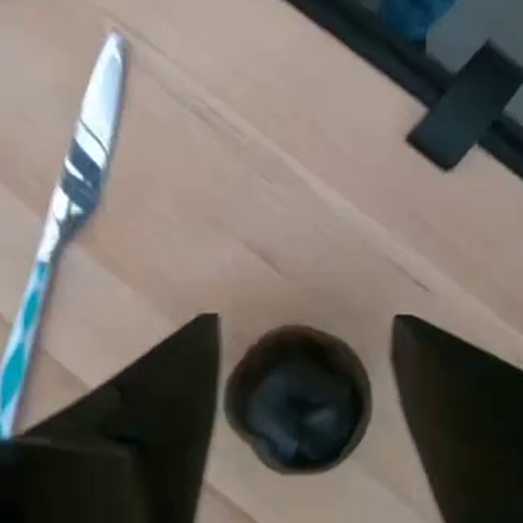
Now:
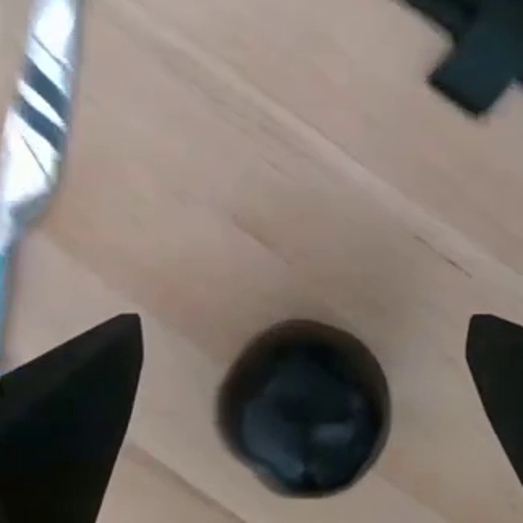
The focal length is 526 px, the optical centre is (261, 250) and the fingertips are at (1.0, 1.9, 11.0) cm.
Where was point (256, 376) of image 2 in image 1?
[259, 370]
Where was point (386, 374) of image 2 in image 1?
[367, 370]
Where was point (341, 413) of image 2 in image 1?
[330, 400]
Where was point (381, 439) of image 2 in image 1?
[362, 424]
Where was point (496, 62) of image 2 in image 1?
[461, 128]
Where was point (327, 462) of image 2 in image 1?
[316, 441]
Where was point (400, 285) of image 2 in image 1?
[379, 302]
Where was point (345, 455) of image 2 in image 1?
[332, 436]
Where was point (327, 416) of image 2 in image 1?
[319, 403]
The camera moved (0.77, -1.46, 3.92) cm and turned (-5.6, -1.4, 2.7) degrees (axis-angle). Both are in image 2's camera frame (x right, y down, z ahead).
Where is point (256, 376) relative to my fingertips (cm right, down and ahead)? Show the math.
In image 1: (259, 370)
Lens distortion: small
Corrected for the turn = (259, 370) rotated by (5.6, 1.4, -2.7) degrees = (276, 317)
Shift in y = 317 - 376 = -59 px
Pixels from centre = 317 - 250 = 67 px
Depth = (focal length * move down - pixels from centre * move ahead) / shift = (526 * (-1.46) - 67 * 3.92) / (-59) = (-767.96 - 262.64) / (-59) = -1030.6 / (-59) = 17.5 cm
Right of the camera = (x - centre x) * depth / focal length = (256 - 261) * 17.5 / 526 = -0.2 cm
Down from the camera = (y - centre y) * depth / focal length = (376 - 250) * 17.5 / 526 = 4.2 cm
Offset = (right, down, depth) - fingertips = (-0.2, 4.2, 17.5) - (1.0, 1.9, 11.0) = (-1.2, 2.3, 6.5) cm
Between the fingers? no
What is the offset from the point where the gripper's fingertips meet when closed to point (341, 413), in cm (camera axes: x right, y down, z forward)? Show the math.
In image 1: (330, 400)
Lens distortion: small
Corrected for the turn = (330, 400) rotated by (5.6, 1.4, -2.7) degrees = (347, 343)
Shift in y = 343 - 413 = -70 px
Pixels from centre = 343 - 250 = 93 px
Depth = (focal length * move down - pixels from centre * move ahead) / shift = (526 * (-1.46) - 93 * 3.92) / (-70) = (-767.96 - 364.56) / (-70) = -1132.52 / (-70) = 16.2 cm
Right of the camera = (x - centre x) * depth / focal length = (341 - 261) * 16.2 / 526 = 2.5 cm
Down from the camera = (y - centre y) * depth / focal length = (413 - 250) * 16.2 / 526 = 5.0 cm
Offset = (right, down, depth) - fingertips = (2.5, 5.0, 16.2) - (1.0, 1.9, 11.0) = (1.5, 3.1, 5.2) cm
Between the fingers? no
